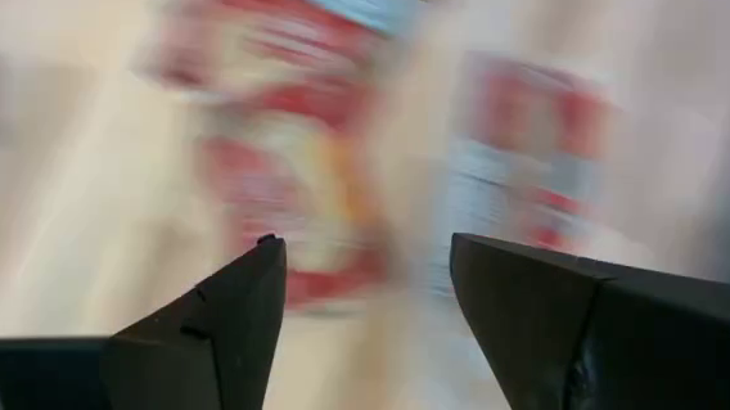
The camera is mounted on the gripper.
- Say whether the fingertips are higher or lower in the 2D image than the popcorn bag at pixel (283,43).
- The fingertips are lower in the 2D image.
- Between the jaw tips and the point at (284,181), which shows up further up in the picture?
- The point at (284,181) is further up in the picture.
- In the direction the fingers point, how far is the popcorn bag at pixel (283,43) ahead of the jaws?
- Something like 25.7 centimetres.
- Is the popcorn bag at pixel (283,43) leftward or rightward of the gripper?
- Should be left.
